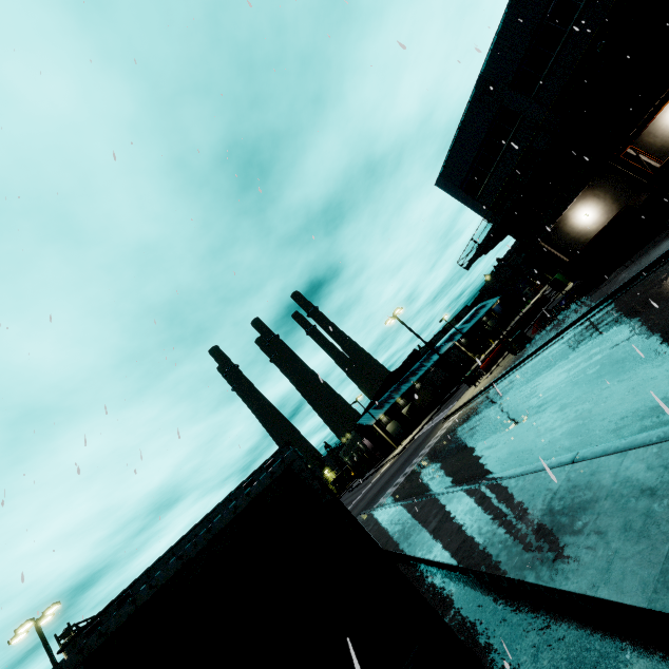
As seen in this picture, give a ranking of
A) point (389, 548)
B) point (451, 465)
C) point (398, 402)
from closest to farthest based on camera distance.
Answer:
point (389, 548), point (451, 465), point (398, 402)

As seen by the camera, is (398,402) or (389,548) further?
(398,402)

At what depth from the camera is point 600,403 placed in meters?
8.12

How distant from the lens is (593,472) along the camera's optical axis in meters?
5.67

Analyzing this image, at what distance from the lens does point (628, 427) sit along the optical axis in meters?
6.39

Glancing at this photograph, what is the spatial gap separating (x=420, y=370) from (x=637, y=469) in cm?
5994

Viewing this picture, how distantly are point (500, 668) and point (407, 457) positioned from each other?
31.2 metres

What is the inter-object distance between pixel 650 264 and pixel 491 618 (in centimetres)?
1477

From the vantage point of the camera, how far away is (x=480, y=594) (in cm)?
652

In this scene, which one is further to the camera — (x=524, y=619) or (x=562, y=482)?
(x=562, y=482)

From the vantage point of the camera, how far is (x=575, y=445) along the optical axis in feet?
24.7

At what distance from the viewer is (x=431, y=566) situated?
8805 millimetres

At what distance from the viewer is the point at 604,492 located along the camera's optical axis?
506 cm

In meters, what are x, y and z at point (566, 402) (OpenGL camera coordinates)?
(6.96, -2.04, -10.07)

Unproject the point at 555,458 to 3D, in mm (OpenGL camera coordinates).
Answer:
(4691, -2624, -7115)

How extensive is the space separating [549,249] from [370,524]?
24.7 metres

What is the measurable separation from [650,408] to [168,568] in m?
8.14

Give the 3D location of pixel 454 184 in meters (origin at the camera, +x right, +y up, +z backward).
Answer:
(10.76, 13.42, -30.10)

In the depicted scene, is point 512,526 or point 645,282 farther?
point 645,282

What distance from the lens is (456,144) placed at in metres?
27.9

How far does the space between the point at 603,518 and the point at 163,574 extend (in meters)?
5.55

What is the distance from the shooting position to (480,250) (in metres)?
28.3

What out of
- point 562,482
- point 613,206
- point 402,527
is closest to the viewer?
point 562,482
